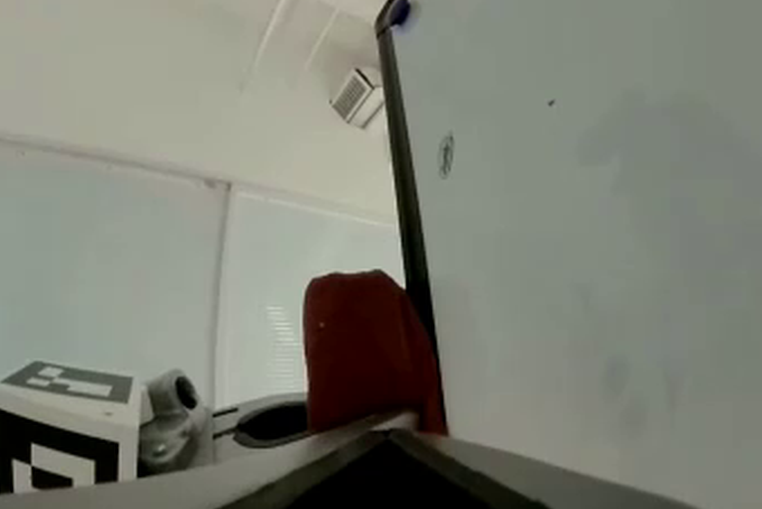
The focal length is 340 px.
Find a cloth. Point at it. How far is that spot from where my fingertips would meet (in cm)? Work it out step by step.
Where the fingertips would meet: at (363, 427), depth: about 10.7 cm
Cloth: at (361, 348), depth: about 17.3 cm
Ahead = object depth - fingertip depth = 17.3 - 10.7 = 6.6 cm
Right of the fingertips: about -0.5 cm
Down from the fingertips: about -1.1 cm
Distance = sqrt(ahead^2 + right^2 + down^2) = sqrt(6.6^2 + (-0.5)^2 + (-1.1)^2) = 6.7 cm
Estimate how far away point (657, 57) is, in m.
0.09
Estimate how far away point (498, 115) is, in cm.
15.6
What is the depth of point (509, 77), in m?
0.15
